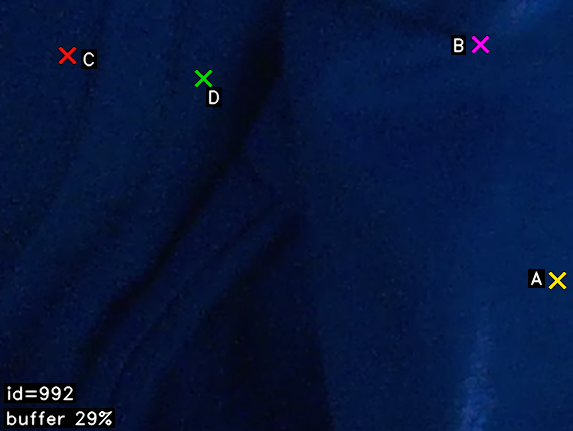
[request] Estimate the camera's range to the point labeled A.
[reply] 3.9 in
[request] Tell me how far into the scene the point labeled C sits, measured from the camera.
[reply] 3.7 in
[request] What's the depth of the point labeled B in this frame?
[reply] 3.8 in
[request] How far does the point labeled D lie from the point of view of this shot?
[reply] 3.9 in
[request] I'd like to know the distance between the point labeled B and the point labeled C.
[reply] 1.8 in
